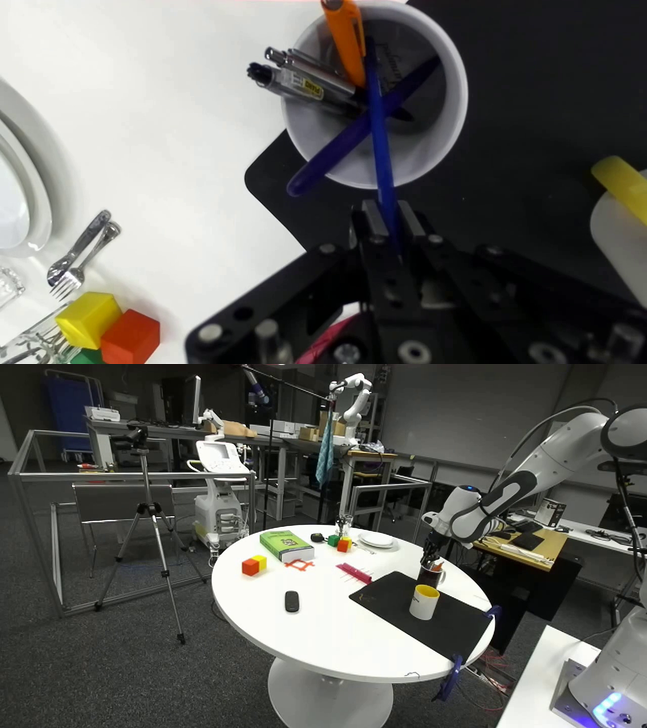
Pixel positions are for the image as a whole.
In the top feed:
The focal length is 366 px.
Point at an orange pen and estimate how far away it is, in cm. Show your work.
Location: (346, 43)
Endpoints: (335, 45), (364, 38)
Size in the image = sqrt((364 - 335)^2 + (45 - 38)^2) = 30 px
Physical size: about 1.3 cm
Distance = focal length * physical size / size in the image = 366 * 1.3 / 30 = 15.9 cm
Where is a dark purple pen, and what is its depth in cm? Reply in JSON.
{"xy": [328, 154], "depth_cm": 18.6}
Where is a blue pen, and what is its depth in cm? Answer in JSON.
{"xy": [381, 136], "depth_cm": 18.1}
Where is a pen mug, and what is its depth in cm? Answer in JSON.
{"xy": [457, 96], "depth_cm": 16.2}
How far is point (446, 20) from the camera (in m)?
0.243
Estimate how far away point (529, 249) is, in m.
0.290
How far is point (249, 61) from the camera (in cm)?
29.6
